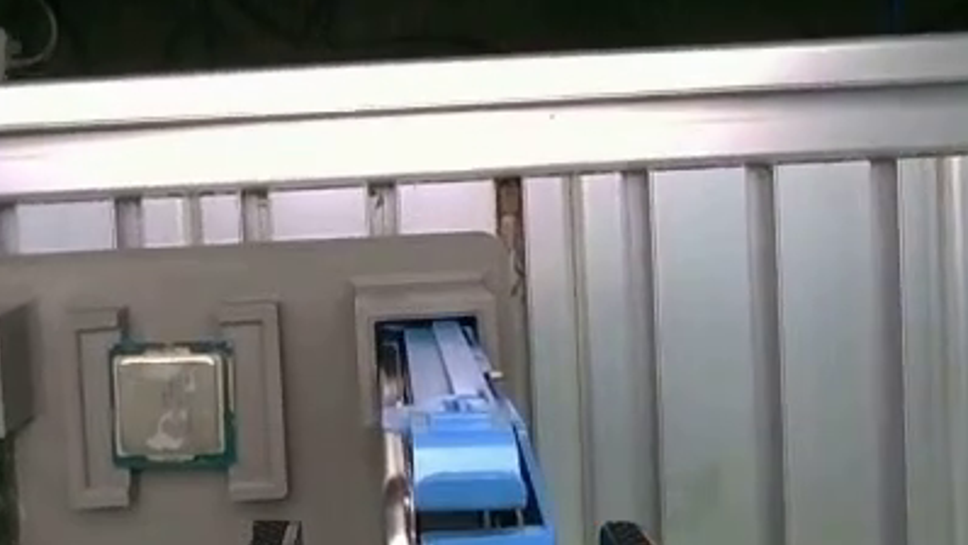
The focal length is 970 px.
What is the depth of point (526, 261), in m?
0.304
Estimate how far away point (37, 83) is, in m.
0.300
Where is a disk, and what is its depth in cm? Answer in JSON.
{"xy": [468, 521], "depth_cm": 14.7}
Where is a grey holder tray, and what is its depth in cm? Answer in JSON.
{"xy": [310, 283], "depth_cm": 29.5}
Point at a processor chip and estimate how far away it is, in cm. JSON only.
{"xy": [169, 405], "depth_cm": 28.3}
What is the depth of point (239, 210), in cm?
30.2
